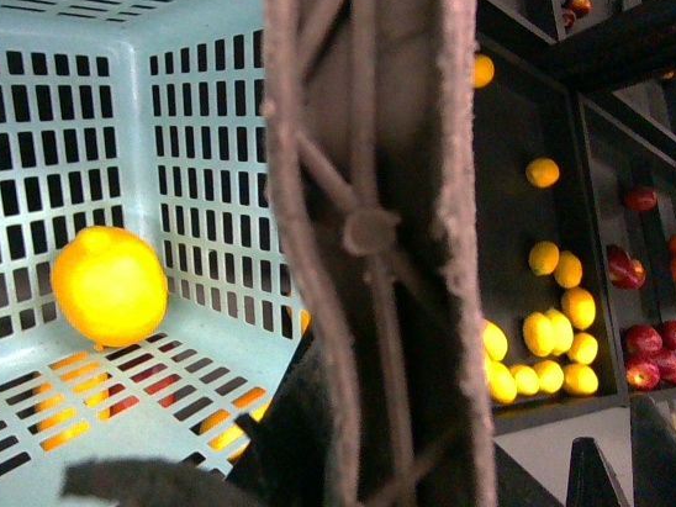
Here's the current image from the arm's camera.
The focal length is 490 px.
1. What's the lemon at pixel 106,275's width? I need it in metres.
My estimate is 0.070 m.
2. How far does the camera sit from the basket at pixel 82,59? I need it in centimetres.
It's about 30.4 cm away.
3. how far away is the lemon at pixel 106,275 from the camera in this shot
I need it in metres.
Roughly 0.276 m.
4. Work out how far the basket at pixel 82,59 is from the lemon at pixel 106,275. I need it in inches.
Roughly 5.4 in in a straight line.
